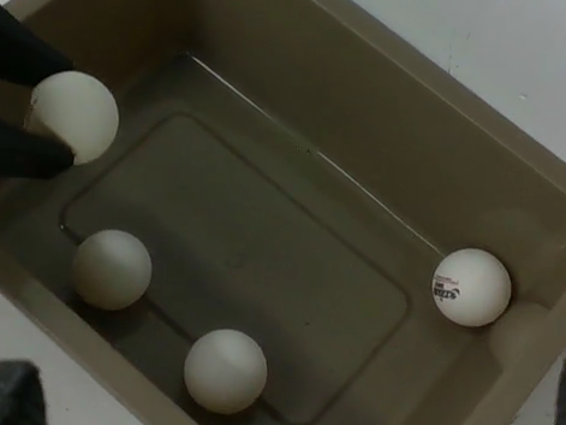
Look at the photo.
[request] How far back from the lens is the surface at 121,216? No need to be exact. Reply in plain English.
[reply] Around 24 inches.
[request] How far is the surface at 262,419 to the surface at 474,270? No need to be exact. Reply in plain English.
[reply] approx 5 inches
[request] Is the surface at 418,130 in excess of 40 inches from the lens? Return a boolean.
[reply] false
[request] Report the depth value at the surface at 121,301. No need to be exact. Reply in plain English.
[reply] It's 22 inches away.
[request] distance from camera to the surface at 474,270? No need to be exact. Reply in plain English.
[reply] Somewhere near 22 inches.
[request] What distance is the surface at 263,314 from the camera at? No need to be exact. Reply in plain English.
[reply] The surface at 263,314 sits about 23 inches away.
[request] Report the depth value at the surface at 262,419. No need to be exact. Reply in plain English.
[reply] That's 22 inches.
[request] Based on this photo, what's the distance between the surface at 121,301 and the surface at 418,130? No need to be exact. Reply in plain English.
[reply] approx 7 inches
